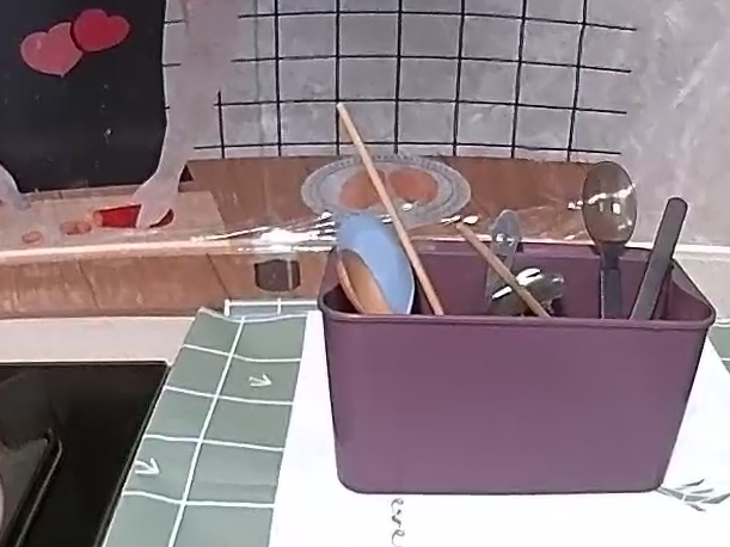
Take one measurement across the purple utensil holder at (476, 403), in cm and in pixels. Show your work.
Real span ≈ 17.9 cm
Edge pixels: (327, 367), (697, 367)
Span in pixels = 697 - 327 = 370 px
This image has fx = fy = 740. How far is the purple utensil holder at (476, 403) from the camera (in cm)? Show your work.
Depth = focal length * real span / span in pixels = 740 * 17.9 / 370 = 35.8 cm
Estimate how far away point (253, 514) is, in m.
0.366
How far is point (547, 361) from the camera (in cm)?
34.0
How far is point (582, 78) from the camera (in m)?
0.467
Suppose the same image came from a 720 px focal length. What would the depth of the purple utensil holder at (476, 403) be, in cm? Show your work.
Depth = focal length * real span / span in pixels = 720 * 17.9 / 370 = 34.8 cm
